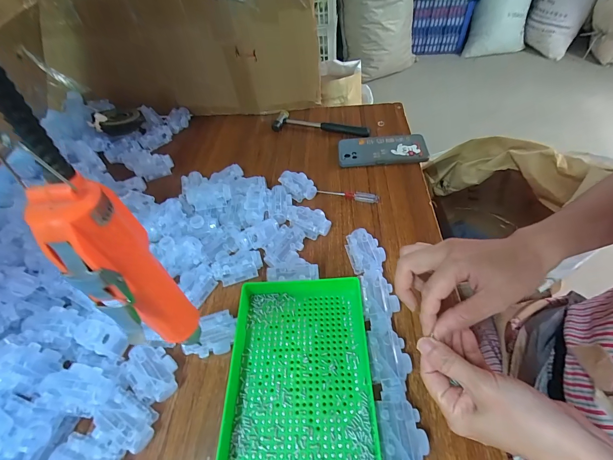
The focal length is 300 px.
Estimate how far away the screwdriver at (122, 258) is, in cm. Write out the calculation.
Edge pixels: (44, 184), (181, 343)
True size parallel to the image plane ≈ 13.7 cm
Size in pixels = √((181 - 44)² + (343 - 184)²) = 210 px
Distance = focal length · true size / size in pixels = 300 · 13.7 / 210 = 19.6 cm
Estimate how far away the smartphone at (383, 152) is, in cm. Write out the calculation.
Edge pixels: (338, 154), (427, 147)
True size parallel to the image plane ≈ 16.6 cm
Size in pixels = √((427 - 338)² + (154 - 147)²) = 89 px
Distance = focal length · true size / size in pixels = 300 · 16.6 / 89 = 56.0 cm
